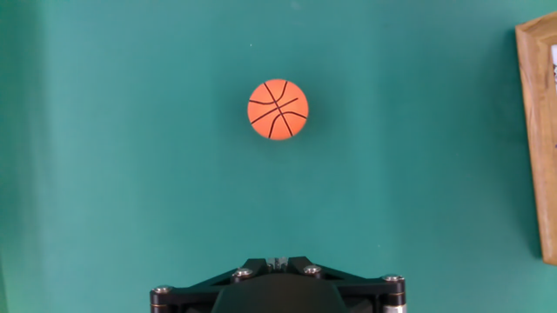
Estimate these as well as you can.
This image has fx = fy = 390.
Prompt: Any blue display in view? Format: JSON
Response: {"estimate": false}

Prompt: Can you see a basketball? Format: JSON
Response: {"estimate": true}

